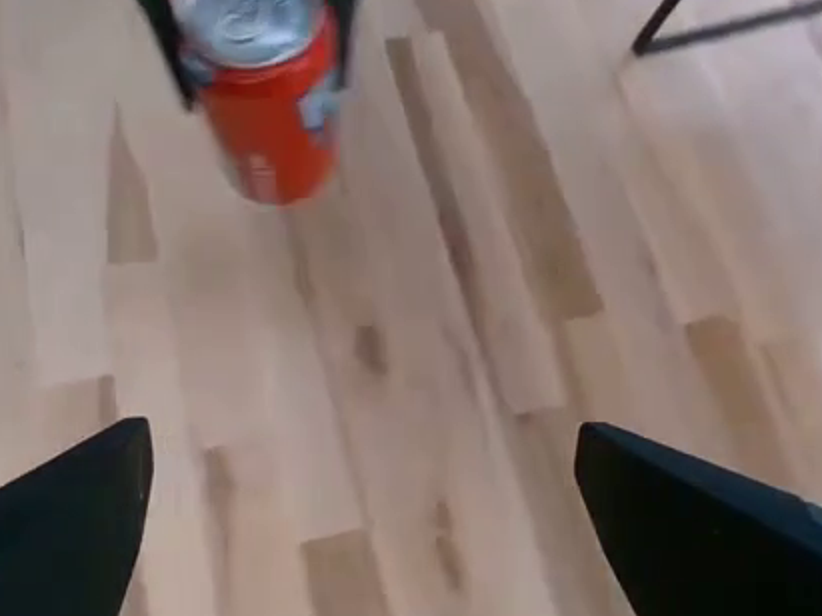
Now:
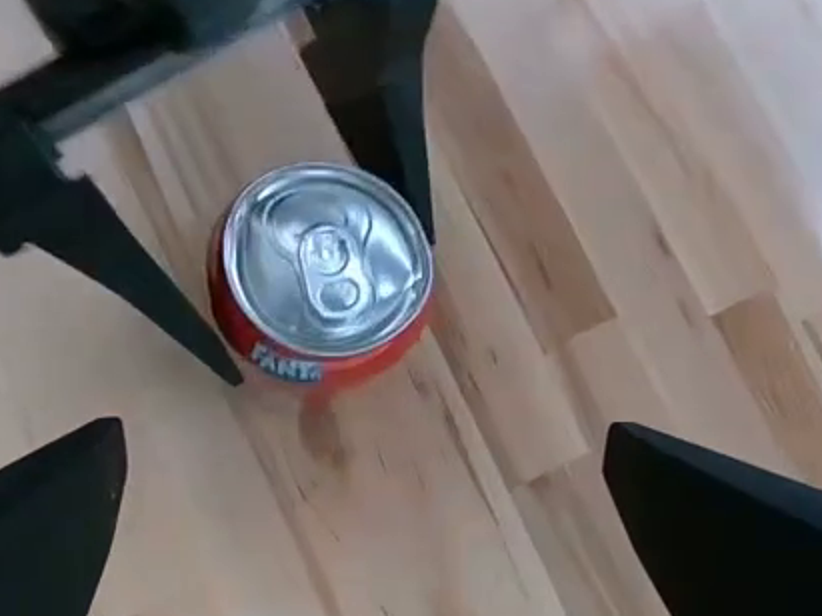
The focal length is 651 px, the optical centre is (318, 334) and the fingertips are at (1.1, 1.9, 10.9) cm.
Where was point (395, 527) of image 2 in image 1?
[410, 425]
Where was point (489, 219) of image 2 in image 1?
[517, 227]
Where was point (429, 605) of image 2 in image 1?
[425, 485]
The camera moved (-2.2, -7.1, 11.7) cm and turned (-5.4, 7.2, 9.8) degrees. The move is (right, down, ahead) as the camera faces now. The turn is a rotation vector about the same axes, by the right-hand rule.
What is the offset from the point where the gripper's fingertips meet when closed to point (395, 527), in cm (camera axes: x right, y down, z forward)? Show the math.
Match in image 1: (410, 425)
Lens distortion: small
Corrected for the turn = (410, 425) rotated by (5.4, -7.2, -9.8) degrees = (336, 353)
Shift in y = 353 - 527 = -174 px
Pixels from centre = 353 - 334 = 19 px
Depth = (focal length * move down - pixels from centre * move ahead) / shift = (651 * (-7.1) - 19 * 11.7) / (-174) = (-4622.1 - 222.3) / (-174) = -4844.4 / (-174) = 27.8 cm
Right of the camera = (x - centre x) * depth / focal length = (395 - 318) * 27.8 / 651 = 3.3 cm
Down from the camera = (y - centre y) * depth / focal length = (527 - 334) * 27.8 / 651 = 8.2 cm
Offset = (right, down, depth) - fingertips = (3.3, 8.2, 27.8) - (1.1, 1.9, 10.9) = (2.2, 6.3, 16.9) cm
Between the fingers? no
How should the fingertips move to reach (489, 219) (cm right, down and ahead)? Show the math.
Match in image 1: (517, 227)
Lens distortion: small
Corrected for the turn = (517, 227) rotated by (5.4, -7.2, -9.8) degrees = (408, 141)
Shift in x = 408 - 489 = -81 px
Pixels from centre = 408 - 318 = 90 px
Depth = (focal length * move right - pixels from centre * move ahead) / shift = (651 * (-2.2) - 90 * 11.7) / (-81) = (-1432.2 - 1053) / (-81) = -2485.2 / (-81) = 30.7 cm
Right of the camera = (x - centre x) * depth / focal length = (489 - 318) * 30.7 / 651 = 8.1 cm
Down from the camera = (y - centre y) * depth / focal length = (219 - 334) * 30.7 / 651 = -5.4 cm
Offset = (right, down, depth) - fingertips = (8.1, -5.4, 30.7) - (1.1, 1.9, 10.9) = (7.0, -7.3, 19.8) cm
Between the fingers? no
